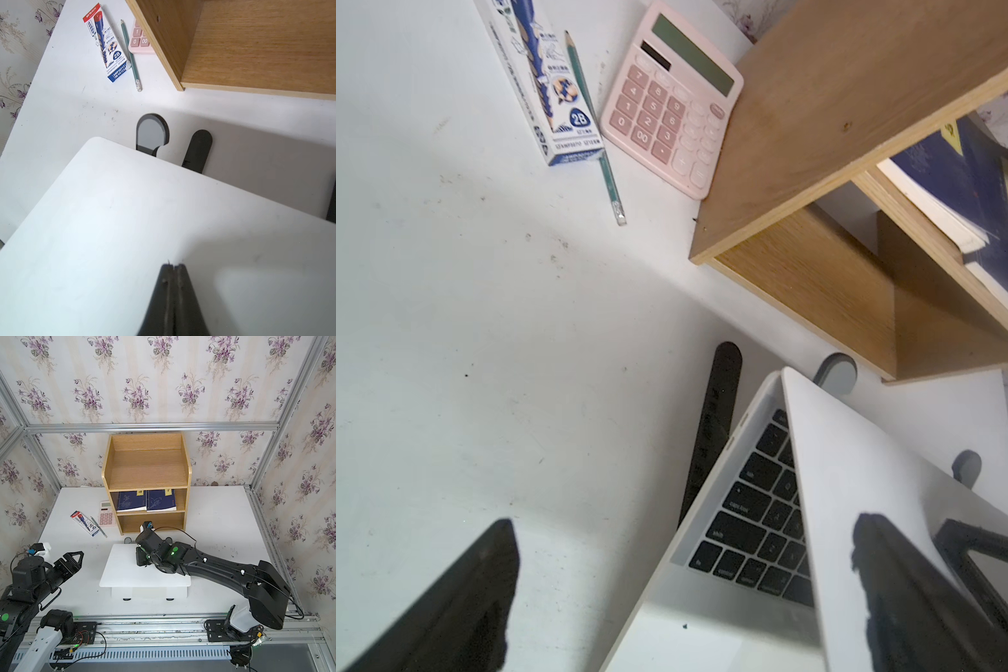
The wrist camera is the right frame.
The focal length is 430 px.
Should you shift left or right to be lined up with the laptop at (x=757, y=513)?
right
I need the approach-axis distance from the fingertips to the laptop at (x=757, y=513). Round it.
0.12 metres
